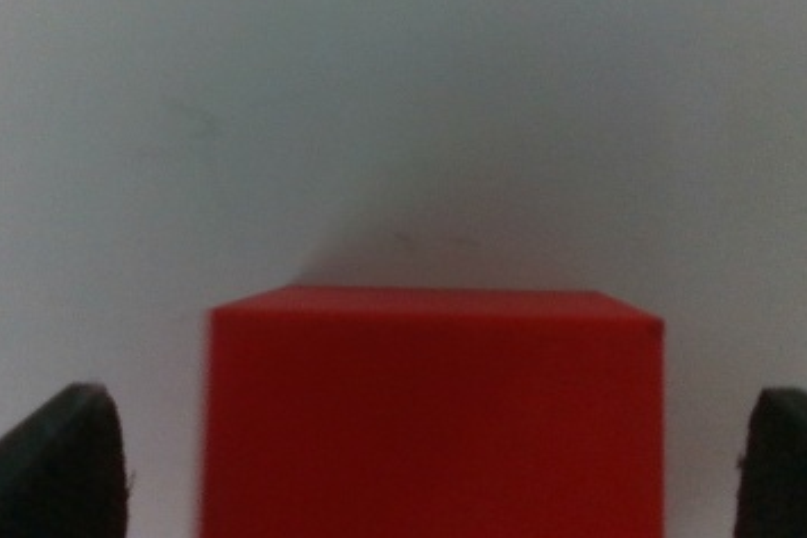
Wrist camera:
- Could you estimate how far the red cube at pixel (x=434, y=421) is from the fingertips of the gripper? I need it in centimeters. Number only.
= 0.7
